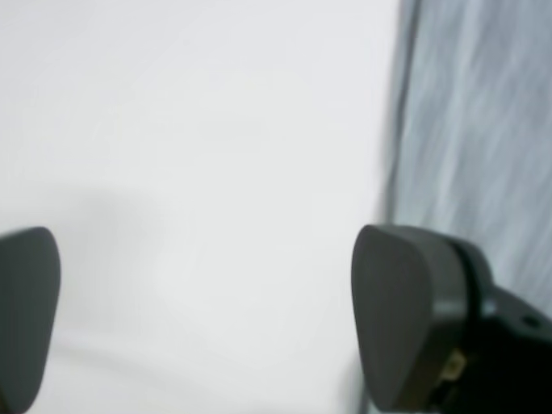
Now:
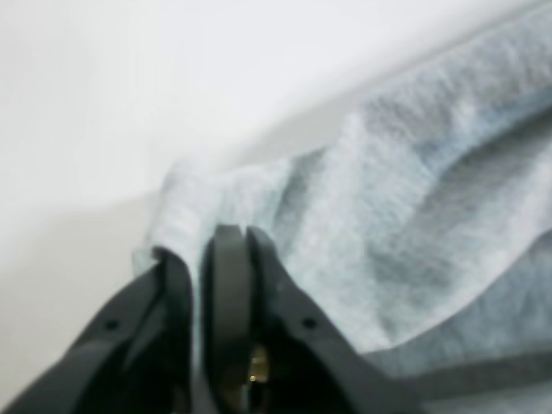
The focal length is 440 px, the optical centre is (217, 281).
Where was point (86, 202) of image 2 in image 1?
[242, 237]
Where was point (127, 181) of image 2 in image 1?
[292, 230]
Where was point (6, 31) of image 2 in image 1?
[206, 60]
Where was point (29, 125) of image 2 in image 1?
[203, 151]
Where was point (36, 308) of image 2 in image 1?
[159, 318]
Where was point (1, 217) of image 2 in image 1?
[146, 226]
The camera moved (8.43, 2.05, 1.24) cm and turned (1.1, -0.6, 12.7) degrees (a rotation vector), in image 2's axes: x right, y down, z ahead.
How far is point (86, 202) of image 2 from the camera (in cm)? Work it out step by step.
Same point in image 1: (242, 237)
Lens distortion: small
With the camera's turn undone = (242, 237) rotated by (-1.1, 0.6, -12.7) degrees = (237, 241)
Disparity in x = 237 - 86 = 151 px
Pixels from centre = 237 - 217 = 20 px
Depth = (focal length * move right - pixels from centre * move ahead) / disparity = (440 * 8.43 - 20 * 1.24) / 151 = (3709.2 - 24.8) / 151 = 3684.4 / 151 = 24.4 cm
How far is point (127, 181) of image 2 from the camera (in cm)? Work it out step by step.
Same point in image 1: (292, 230)
Lens distortion: small
With the camera's turn undone = (292, 230) rotated by (-1.1, 0.6, -12.7) degrees = (284, 223)
Disparity in x = 284 - 127 = 157 px
Pixels from centre = 284 - 217 = 67 px
Depth = (focal length * move right - pixels from centre * move ahead) / disparity = (440 * 8.43 - 67 * 1.24) / 157 = (3709.2 - 83.08) / 157 = 3626.12 / 157 = 23.1 cm
